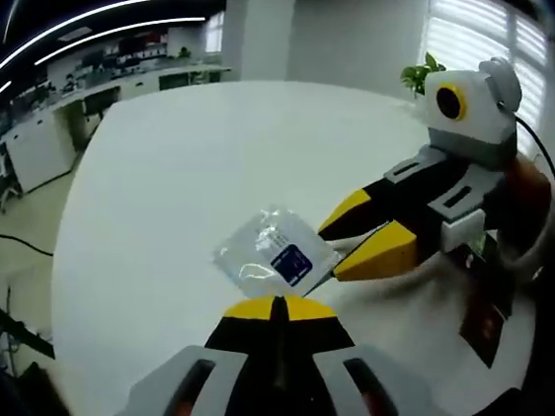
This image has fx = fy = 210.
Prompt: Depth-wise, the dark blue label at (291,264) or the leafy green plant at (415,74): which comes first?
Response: That would be the dark blue label.

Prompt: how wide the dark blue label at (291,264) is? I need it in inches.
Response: Probably around 0.9 inches.

